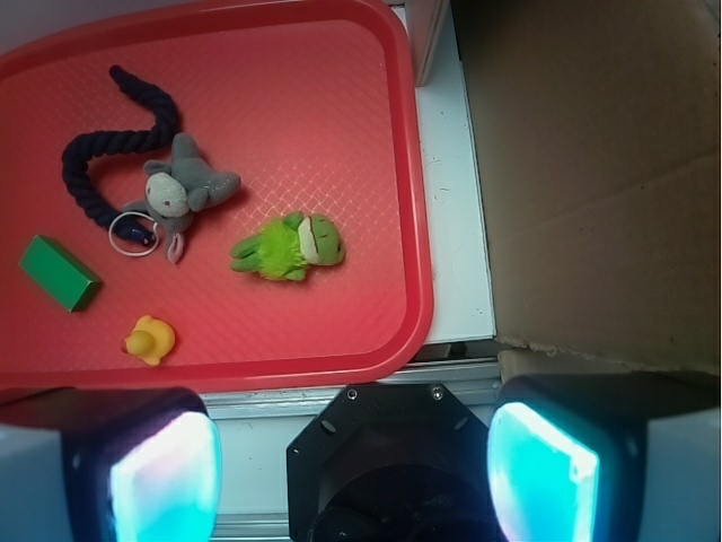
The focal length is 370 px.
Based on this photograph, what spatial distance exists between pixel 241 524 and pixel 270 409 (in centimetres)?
10.3

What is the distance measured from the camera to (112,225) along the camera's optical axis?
293 millimetres

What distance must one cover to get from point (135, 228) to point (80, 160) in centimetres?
7.1

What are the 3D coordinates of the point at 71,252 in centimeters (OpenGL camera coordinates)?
(-23.5, 2.1, -31.0)

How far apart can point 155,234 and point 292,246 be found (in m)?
0.123

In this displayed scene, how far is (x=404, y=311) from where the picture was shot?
12.09 inches

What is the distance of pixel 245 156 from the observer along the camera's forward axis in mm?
312

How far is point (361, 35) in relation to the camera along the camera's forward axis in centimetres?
31.6

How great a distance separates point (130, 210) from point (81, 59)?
0.163 m

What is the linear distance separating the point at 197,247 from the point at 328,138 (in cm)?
14.3

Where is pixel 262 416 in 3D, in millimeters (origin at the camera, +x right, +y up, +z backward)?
(-66, -115, -304)

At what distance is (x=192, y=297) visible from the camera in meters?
0.307

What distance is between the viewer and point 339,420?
275 millimetres

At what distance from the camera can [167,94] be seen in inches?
12.04

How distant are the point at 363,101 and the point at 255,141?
99 millimetres

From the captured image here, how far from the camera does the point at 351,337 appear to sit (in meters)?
0.307

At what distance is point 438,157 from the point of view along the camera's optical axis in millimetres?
308

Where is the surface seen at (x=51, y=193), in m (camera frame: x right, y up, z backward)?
(-0.259, 0.074, -0.312)
